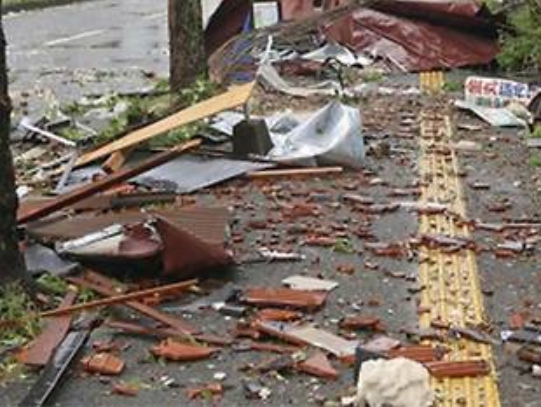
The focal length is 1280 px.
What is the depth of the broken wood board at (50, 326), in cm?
583.6
